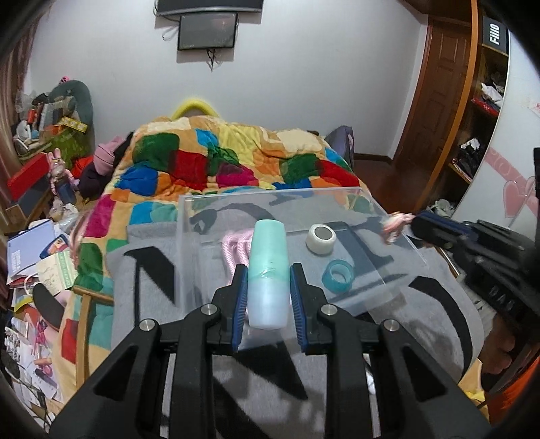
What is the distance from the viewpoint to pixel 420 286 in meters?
0.24

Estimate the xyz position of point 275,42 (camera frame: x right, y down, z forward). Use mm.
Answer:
(44, -1307, 1131)

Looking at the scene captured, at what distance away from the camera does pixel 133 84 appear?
1032 millimetres

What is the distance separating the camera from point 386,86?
5.077 ft

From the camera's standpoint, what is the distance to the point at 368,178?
6.128 ft

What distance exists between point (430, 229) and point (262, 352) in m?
0.18

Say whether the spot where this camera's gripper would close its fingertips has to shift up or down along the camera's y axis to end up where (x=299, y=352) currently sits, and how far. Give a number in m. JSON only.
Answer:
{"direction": "down", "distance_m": 0.099}

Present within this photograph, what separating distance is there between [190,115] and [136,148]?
1018 mm

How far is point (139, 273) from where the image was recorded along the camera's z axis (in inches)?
8.37

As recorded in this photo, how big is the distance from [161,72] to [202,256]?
5.017 ft

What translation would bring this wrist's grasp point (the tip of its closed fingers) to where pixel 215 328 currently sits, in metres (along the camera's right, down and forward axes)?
(-0.021, 0.008, -0.060)

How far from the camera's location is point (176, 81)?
115.4 cm

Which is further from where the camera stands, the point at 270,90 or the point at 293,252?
the point at 270,90

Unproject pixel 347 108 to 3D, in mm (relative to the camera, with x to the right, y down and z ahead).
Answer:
(730, -1037, 1671)

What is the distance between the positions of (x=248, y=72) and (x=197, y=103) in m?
0.44

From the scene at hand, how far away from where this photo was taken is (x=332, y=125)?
1.77 meters

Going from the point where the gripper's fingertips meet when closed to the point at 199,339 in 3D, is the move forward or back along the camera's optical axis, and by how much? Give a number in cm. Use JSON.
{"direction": "back", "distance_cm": 7.0}

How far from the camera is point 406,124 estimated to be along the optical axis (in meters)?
1.80

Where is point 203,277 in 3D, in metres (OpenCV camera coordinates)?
(-0.079, 0.069, 0.228)

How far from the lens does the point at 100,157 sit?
0.62 metres

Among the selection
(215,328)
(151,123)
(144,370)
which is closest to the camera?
(144,370)

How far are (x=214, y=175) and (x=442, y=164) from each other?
4.517 feet

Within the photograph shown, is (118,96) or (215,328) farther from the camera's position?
(118,96)

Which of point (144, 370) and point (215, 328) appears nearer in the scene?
point (144, 370)

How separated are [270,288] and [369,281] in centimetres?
20.0

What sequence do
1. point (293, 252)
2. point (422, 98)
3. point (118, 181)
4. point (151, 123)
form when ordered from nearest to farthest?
point (293, 252) < point (118, 181) < point (151, 123) < point (422, 98)

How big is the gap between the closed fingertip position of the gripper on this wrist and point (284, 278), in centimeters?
1.8
